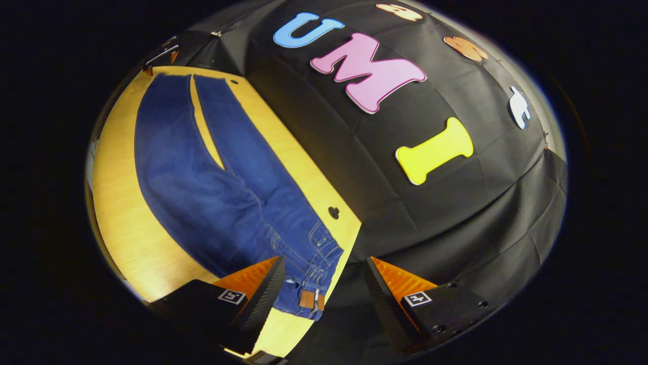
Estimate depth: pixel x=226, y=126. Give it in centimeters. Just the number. 32.5
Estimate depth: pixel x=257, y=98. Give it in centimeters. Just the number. 54.5
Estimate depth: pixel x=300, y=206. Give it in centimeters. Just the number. 40.7
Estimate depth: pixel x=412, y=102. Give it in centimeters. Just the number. 37.6
